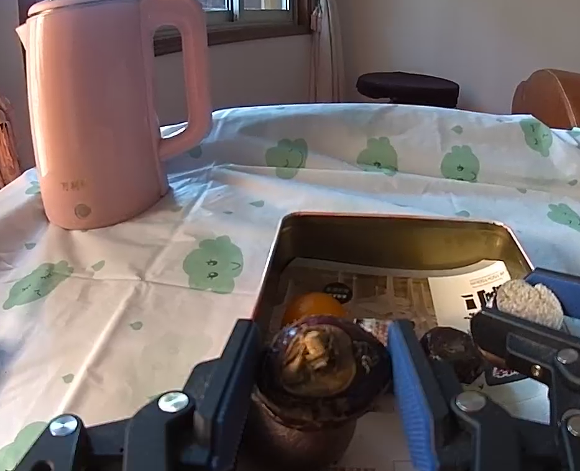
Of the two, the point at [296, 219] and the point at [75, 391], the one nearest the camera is the point at [75, 391].
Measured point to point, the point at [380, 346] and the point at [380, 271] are 0.15m apart.
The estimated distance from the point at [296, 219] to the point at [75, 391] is 0.17m.
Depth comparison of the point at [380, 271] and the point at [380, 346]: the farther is the point at [380, 271].
